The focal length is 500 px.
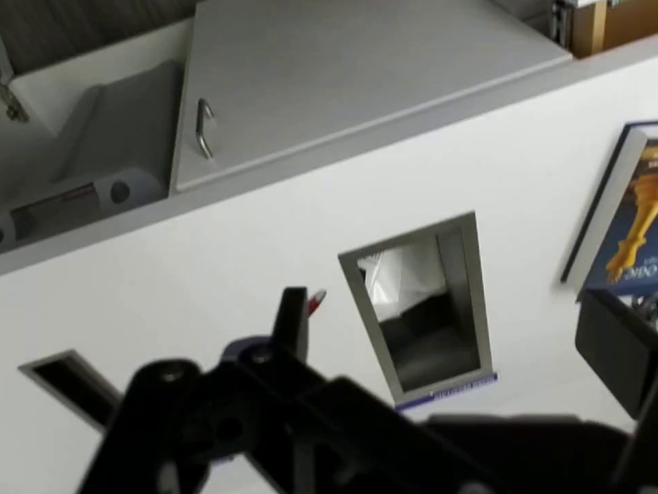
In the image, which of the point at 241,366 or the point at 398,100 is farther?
the point at 398,100

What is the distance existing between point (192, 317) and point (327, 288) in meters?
0.165

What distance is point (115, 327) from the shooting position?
1.968 ft

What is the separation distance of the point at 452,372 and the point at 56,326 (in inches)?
22.93

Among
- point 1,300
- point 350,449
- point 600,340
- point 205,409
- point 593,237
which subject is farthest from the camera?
point 593,237

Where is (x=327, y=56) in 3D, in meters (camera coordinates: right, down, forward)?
(-0.001, -0.266, 0.705)

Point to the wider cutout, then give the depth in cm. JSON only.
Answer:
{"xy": [479, 296], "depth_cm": 67.1}

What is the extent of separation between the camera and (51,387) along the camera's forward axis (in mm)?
650

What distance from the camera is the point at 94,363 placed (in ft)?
2.080

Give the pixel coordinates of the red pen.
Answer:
(315, 302)

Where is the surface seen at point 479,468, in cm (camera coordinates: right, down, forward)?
(2.2, 3.3, 7.3)

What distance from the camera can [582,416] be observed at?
0.959 meters

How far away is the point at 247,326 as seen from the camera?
63.5 cm

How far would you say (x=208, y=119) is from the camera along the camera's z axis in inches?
26.13

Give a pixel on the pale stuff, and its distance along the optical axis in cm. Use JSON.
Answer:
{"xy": [406, 275], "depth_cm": 70.1}

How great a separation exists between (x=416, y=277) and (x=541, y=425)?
24.33 inches

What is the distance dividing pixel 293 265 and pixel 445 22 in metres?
0.392

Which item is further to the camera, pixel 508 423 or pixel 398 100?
pixel 398 100

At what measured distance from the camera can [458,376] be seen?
31.80 inches

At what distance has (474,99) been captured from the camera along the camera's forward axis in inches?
20.08
